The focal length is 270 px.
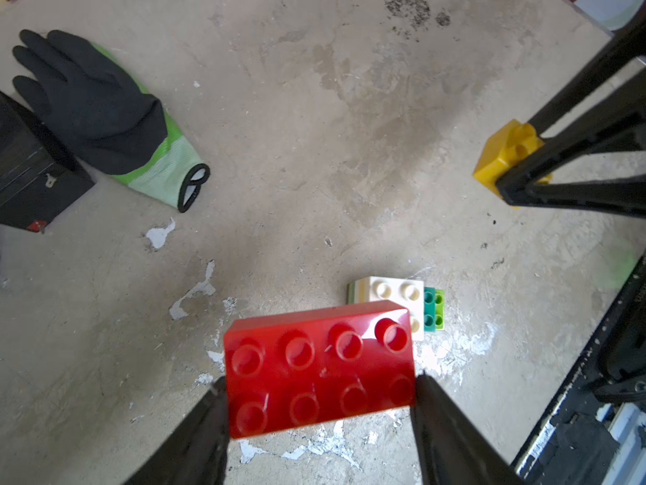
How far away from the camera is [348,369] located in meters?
0.090

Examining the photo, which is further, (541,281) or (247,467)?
(541,281)

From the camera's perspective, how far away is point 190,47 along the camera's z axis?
0.314 m

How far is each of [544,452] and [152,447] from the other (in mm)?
352

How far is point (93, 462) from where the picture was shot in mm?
239

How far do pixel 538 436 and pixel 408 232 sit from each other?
0.211m

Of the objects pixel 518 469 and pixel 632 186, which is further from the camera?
pixel 518 469

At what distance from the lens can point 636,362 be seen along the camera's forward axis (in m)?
0.253

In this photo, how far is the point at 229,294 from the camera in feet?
0.872

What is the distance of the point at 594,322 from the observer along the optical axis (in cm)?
27.0

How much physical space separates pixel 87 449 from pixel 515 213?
1.497 feet

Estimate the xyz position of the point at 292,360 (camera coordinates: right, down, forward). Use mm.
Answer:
(-10, 35, 87)

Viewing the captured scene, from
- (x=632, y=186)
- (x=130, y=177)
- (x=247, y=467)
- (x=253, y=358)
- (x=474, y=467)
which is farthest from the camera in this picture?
(x=130, y=177)

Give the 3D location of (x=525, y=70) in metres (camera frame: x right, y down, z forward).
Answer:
(0.245, -0.194, 0.320)

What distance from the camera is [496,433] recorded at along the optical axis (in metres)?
0.250

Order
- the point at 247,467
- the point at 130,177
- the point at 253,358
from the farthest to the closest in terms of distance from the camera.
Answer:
the point at 130,177 → the point at 247,467 → the point at 253,358

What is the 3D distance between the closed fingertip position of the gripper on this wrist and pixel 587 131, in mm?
133

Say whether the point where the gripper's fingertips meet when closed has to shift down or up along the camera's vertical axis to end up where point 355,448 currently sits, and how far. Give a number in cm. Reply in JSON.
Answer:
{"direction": "down", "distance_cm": 12.2}

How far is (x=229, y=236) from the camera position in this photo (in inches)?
10.85

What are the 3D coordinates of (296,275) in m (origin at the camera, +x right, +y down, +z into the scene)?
(-0.026, 0.031, 0.270)

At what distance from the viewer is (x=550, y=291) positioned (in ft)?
0.898

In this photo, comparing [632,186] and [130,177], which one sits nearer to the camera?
[632,186]

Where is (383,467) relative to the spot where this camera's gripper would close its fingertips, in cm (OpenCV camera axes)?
(5.2, 13.7, 14.6)

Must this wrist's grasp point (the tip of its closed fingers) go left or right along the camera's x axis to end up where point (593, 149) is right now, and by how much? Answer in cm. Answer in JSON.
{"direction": "right", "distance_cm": 10.4}

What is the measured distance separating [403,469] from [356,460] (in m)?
0.043

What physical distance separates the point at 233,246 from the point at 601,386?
37.6cm

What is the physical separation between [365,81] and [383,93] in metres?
0.025
